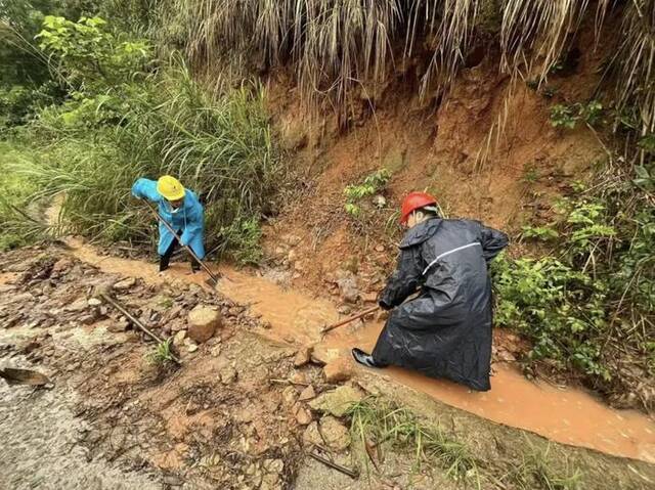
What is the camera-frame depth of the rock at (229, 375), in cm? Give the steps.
Opposite edges: (218, 376), (238, 376)
True size parallel to the image plane ≈ 13.1 cm
Size in the image = 238 - 218 = 20 px
Focal length ≈ 330 px
Distance = focal length · true size / size in the image = 330 · 13.1 / 20 = 216.2 cm
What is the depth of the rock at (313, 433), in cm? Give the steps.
Opposite edges: (313, 421), (313, 445)
True size parallel to the image plane ≈ 13.5 cm
Size in the image = 445 - 421 = 24 px
Distance = focal length · true size / size in the image = 330 · 13.5 / 24 = 185.6 cm
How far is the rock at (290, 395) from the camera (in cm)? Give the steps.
Opposite edges: (289, 385), (289, 405)
True size parallel to the image plane ≈ 12.7 cm
Size in the image = 405 - 385 = 20 px
Distance = focal length · true size / size in the image = 330 · 12.7 / 20 = 209.6 cm
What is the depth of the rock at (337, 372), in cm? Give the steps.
Opposite edges: (322, 371), (352, 371)
True size parallel to the image plane ≈ 19.7 cm
Size in the image = 352 - 322 = 30 px
Distance = focal length · true size / size in the image = 330 · 19.7 / 30 = 216.7 cm
